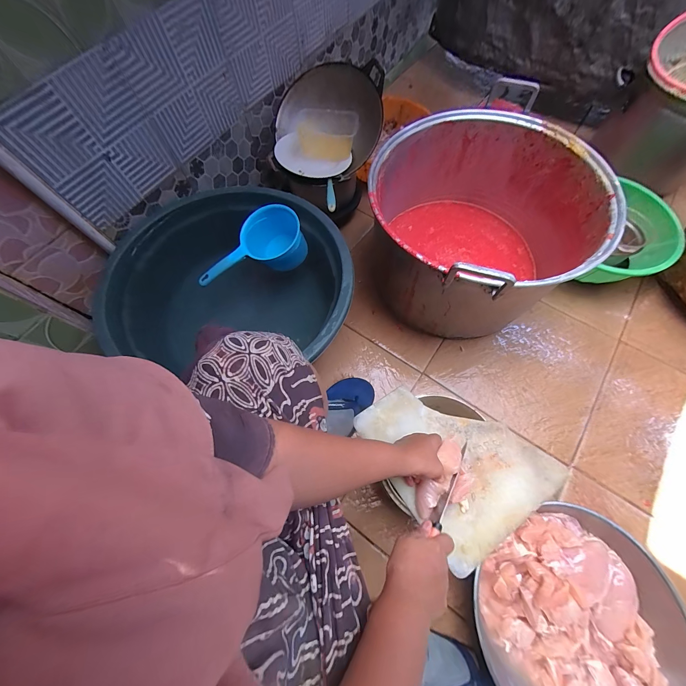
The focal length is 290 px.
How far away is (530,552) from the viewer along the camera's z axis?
56.7cm

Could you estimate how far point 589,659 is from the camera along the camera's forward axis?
0.516 meters

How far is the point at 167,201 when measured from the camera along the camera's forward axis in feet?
2.515

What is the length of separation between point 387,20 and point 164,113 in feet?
2.884

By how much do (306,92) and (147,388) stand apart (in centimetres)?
92.5

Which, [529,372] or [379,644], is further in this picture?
[529,372]

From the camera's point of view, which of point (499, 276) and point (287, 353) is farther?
point (499, 276)

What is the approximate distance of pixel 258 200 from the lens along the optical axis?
0.750 m

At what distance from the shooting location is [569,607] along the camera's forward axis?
0.516m

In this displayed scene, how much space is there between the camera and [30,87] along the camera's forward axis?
471 millimetres

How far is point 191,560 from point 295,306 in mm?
803

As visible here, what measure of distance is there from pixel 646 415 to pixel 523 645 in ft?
1.966

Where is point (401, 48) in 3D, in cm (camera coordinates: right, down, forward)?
(23.9, -119.2, 116.8)

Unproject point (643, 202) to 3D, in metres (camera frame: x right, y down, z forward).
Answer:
(0.848, -0.396, 0.813)

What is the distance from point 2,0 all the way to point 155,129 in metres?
0.258

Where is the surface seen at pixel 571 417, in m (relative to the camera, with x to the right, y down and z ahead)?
(0.571, 0.186, 0.722)

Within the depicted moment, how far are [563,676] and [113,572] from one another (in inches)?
31.29

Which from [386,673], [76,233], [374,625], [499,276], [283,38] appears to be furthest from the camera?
[283,38]

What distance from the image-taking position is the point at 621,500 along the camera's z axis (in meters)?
0.649

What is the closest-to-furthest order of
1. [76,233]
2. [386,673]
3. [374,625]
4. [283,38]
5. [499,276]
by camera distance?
[386,673] → [374,625] → [499,276] → [76,233] → [283,38]

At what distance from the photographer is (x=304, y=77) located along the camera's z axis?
0.782 m

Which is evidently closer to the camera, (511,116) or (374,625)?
(374,625)

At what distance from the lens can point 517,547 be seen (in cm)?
56.4
